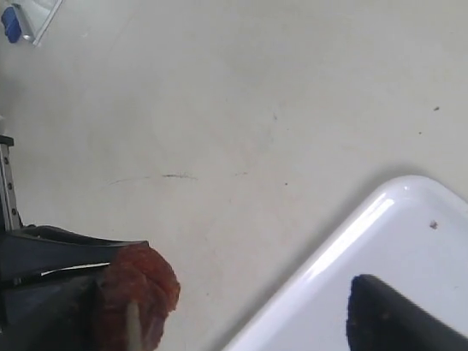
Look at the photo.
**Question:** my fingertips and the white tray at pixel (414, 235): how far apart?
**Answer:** 20.0 cm

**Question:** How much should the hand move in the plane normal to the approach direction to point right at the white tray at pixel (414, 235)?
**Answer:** right by 12.6 cm, down by 5.2 cm

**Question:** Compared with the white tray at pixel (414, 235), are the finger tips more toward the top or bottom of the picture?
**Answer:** bottom

